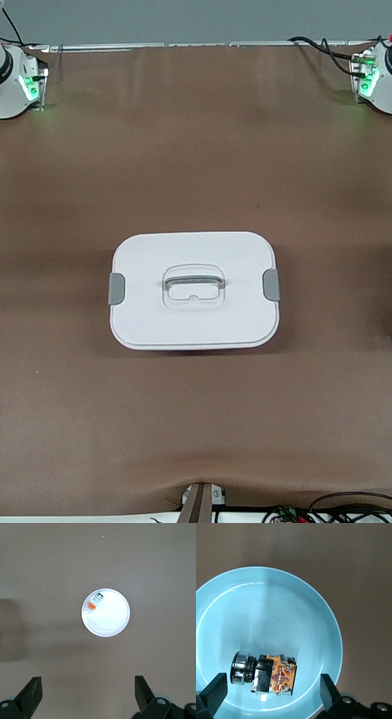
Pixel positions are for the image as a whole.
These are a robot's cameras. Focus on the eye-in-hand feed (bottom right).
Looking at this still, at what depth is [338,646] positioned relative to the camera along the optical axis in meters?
0.177

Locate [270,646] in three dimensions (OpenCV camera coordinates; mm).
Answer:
(-29, 31, 187)

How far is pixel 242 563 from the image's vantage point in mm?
184

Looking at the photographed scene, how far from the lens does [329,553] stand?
18.9 cm

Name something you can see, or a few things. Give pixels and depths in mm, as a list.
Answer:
- blue plate [212, 625]: 179 mm
- orange switch [268, 674]: 157 mm

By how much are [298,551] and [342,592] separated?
7.1 centimetres

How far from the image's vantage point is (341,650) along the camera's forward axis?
0.174m

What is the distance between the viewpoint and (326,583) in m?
0.191

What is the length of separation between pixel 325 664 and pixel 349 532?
0.157 meters

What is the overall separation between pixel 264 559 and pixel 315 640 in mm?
112

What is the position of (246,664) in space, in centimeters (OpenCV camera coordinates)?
(-4.9, 4.5, 15.9)

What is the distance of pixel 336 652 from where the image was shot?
0.591 feet

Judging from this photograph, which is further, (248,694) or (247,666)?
(248,694)

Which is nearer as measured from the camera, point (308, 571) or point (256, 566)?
point (256, 566)

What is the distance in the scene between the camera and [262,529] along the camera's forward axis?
0.183 meters

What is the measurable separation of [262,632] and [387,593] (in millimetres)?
155

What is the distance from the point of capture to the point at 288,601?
18.2 cm
